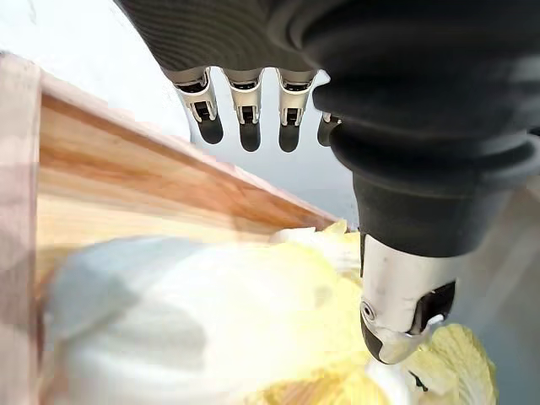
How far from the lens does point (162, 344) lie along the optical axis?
0.134 m

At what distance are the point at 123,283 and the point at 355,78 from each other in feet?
0.485

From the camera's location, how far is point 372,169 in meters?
0.066

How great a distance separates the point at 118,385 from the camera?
11.8cm

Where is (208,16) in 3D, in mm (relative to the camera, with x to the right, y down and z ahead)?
(-17, -49, 64)

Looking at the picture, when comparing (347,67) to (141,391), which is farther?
(141,391)

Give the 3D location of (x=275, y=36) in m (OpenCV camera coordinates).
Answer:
(0.000, -0.044, 0.065)

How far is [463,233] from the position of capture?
2.90 inches

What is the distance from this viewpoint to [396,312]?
0.327 ft

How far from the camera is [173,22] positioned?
0.068 meters

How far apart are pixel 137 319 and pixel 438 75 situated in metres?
0.158

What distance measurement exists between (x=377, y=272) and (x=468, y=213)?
3.7 centimetres

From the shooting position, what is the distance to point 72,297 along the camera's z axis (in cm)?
12.6

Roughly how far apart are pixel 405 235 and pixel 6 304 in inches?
5.43

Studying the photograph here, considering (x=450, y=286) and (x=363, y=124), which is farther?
(x=450, y=286)

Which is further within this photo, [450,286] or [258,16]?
[450,286]

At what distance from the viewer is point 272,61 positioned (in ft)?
0.258

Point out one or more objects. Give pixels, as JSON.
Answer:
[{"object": "cabbage", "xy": [212, 321]}]
